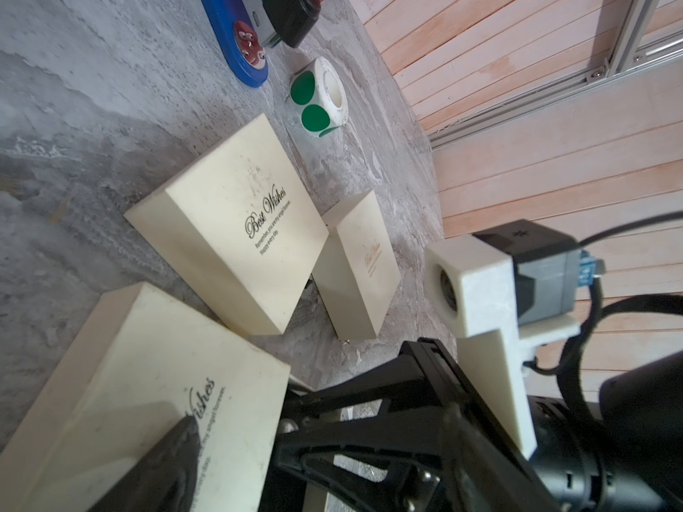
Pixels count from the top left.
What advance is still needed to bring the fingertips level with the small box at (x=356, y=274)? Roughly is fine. Something like 12 centimetres.
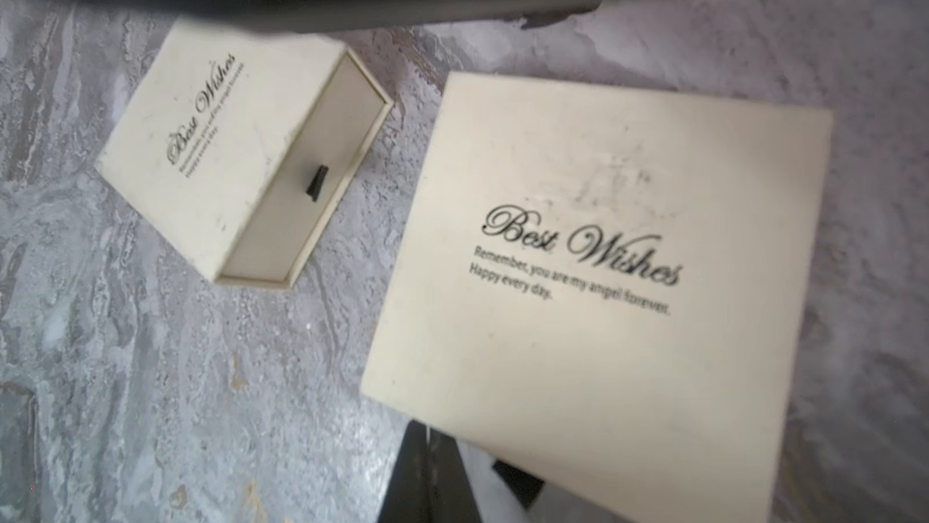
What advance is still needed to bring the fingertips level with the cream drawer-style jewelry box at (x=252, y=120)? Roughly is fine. Something like 6 centimetres.
